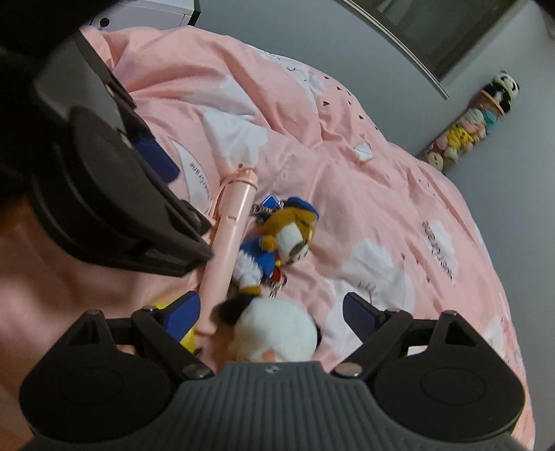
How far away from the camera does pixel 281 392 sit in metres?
0.05

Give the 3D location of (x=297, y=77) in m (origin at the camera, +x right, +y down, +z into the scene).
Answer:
(0.047, -0.296, 0.429)

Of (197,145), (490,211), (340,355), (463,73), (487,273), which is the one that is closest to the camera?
(197,145)

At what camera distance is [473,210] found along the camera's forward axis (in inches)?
63.39

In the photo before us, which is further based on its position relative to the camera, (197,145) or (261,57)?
(261,57)

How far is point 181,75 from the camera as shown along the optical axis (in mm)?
256

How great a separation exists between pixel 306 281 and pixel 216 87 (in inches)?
10.44

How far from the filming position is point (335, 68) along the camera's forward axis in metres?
1.25

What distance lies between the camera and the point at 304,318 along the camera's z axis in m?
0.23

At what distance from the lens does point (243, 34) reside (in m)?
1.02

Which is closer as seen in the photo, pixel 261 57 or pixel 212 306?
pixel 212 306

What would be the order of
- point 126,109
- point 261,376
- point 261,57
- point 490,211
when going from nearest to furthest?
1. point 261,376
2. point 126,109
3. point 261,57
4. point 490,211

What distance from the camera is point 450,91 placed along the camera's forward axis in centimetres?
140.6

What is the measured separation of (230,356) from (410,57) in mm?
1804

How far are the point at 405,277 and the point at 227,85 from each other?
36.2 centimetres

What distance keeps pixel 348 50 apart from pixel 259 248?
1.43 meters

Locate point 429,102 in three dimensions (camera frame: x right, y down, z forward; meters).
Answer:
(1.167, -0.973, 1.505)

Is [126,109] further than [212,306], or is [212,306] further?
[212,306]

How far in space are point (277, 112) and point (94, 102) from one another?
33.7 centimetres

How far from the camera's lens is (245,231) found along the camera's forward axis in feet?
1.03

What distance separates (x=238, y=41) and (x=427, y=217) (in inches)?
21.99

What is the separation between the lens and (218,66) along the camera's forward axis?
28.8cm

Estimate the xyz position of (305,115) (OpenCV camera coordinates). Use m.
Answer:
(0.058, -0.206, 0.422)
